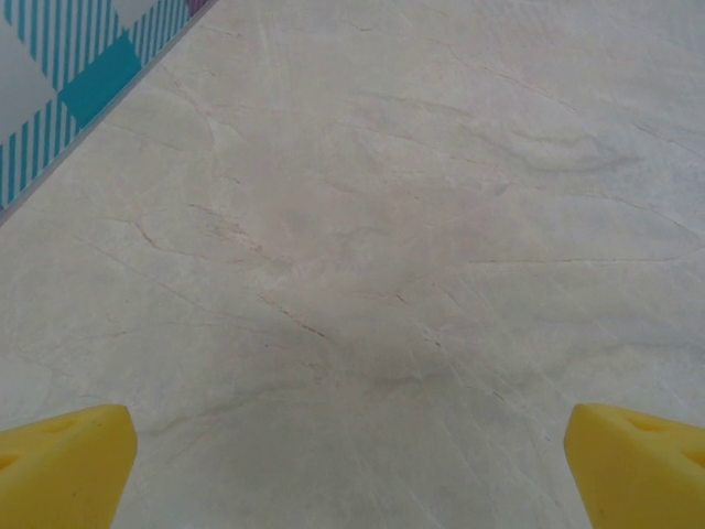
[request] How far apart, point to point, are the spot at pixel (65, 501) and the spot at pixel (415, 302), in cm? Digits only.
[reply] 15.6
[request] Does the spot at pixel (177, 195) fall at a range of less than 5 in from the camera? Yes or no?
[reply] No.
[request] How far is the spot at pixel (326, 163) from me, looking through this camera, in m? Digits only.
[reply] 0.254
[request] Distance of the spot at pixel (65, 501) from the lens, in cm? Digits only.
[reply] 7.2
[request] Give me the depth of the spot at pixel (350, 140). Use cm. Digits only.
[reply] 26.3
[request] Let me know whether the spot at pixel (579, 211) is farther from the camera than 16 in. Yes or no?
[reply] No.
